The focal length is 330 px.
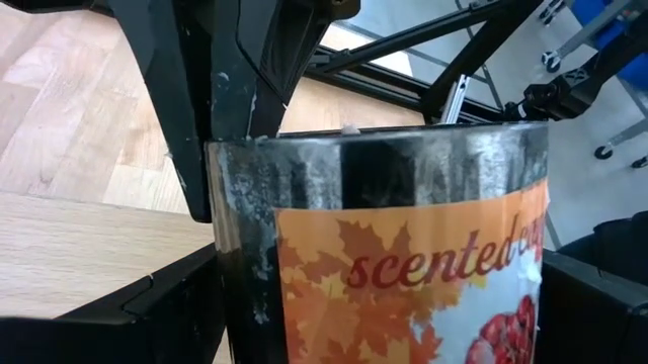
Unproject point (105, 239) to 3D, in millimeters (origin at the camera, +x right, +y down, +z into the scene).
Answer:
(-123, 30, 181)

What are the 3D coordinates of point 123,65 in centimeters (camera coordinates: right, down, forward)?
(-26.2, -15.5, 41.8)

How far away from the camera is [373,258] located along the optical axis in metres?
0.06

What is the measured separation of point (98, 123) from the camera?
36.5cm

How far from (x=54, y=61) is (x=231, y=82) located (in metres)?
0.45

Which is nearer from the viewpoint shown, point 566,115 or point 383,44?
point 383,44

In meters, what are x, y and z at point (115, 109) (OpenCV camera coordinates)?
(-0.248, -0.089, 0.382)

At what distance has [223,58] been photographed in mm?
75

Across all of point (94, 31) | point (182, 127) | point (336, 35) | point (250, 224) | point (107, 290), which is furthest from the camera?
point (336, 35)

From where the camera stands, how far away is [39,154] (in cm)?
32.5

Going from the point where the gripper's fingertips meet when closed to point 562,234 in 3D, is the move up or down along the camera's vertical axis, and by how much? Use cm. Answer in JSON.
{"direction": "down", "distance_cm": 24.7}

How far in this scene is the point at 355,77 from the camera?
1.918 ft

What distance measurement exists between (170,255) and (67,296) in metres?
0.05

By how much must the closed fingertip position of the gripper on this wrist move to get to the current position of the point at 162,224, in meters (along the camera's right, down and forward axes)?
(-0.109, 0.005, 0.087)

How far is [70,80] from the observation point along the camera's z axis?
378mm

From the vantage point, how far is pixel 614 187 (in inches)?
88.77

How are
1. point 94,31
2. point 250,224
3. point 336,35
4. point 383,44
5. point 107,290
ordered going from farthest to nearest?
point 336,35, point 383,44, point 94,31, point 107,290, point 250,224

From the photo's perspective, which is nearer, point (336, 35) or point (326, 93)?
point (326, 93)

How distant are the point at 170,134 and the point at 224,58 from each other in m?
0.03

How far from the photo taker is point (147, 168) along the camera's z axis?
1.188ft

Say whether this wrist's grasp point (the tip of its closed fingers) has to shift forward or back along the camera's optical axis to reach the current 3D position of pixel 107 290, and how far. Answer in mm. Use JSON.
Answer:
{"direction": "forward", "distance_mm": 60}

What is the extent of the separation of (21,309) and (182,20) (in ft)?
0.54

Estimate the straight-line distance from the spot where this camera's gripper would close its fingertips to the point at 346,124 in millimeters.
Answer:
443

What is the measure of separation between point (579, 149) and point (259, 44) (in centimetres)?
293.0

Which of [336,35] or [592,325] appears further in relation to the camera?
[336,35]

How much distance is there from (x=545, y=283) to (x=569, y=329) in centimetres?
1.0

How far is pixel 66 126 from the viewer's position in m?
0.35
